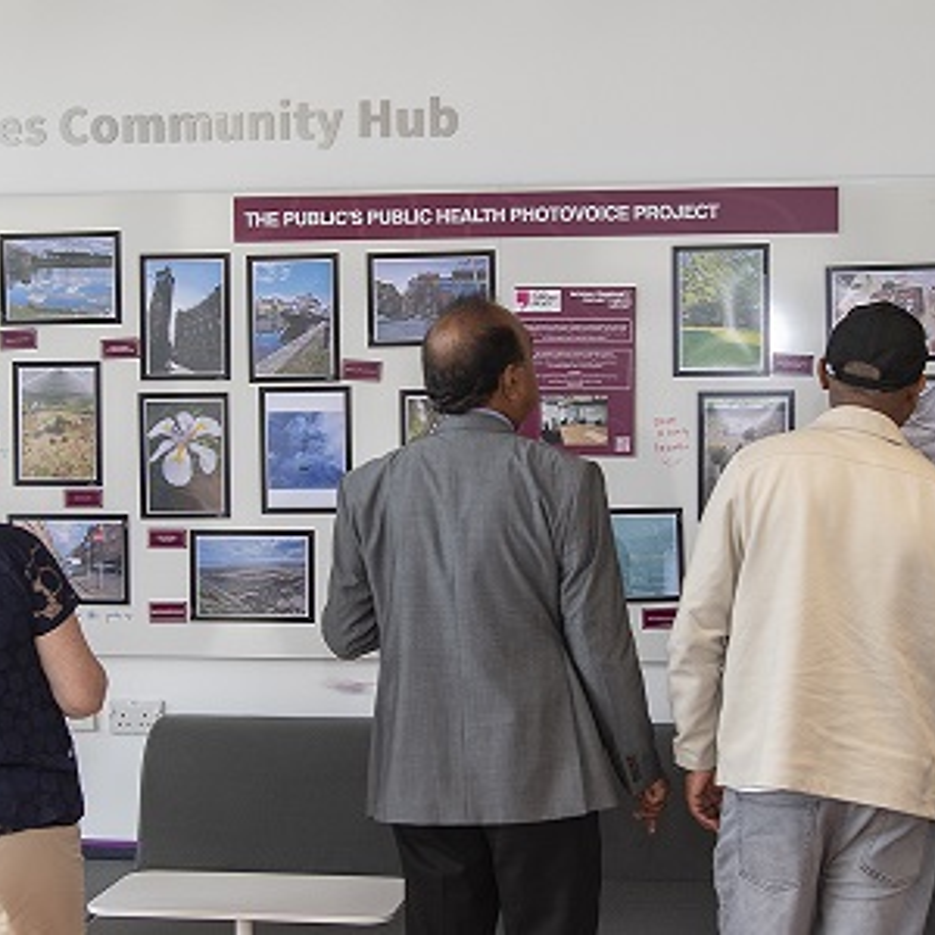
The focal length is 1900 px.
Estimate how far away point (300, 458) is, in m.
4.914
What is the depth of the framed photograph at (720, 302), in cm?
475.8
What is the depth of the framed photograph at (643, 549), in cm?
481.2
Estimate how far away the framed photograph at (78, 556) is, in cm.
503.1
